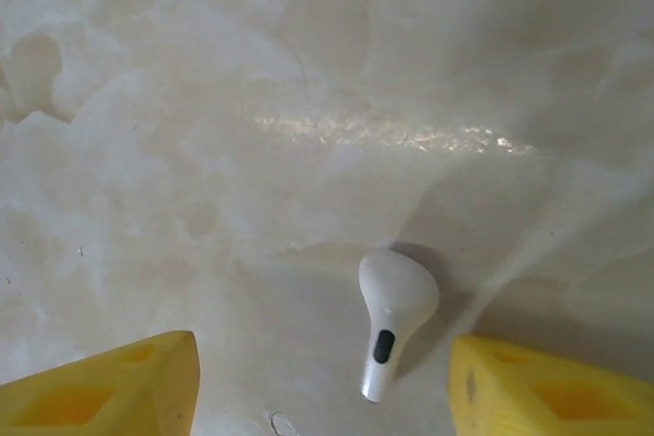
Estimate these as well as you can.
- For alignment with the white earbud, how should the TCP move across and up or down in its own frame?
- right by 0.015 m, up by 0.011 m
- How far off is the white earbud from whoever took this picture?
A. 0.041 m
B. 0.062 m
C. 0.094 m
D. 0.027 m
- C.
